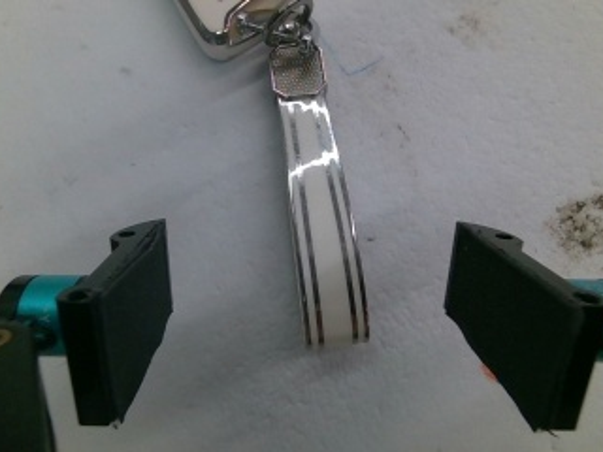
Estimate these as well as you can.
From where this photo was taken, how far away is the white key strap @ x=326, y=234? The white key strap @ x=326, y=234 sits about 12.5 cm away.
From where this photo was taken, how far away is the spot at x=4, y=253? The spot at x=4, y=253 sits about 12.5 cm away.
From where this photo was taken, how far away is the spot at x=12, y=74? The spot at x=12, y=74 sits about 12.9 cm away.
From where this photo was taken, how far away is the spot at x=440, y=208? The spot at x=440, y=208 sits about 13.3 cm away.
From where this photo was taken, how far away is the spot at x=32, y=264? The spot at x=32, y=264 sits about 12.6 cm away.
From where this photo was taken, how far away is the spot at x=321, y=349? The spot at x=321, y=349 sits about 12.8 cm away.
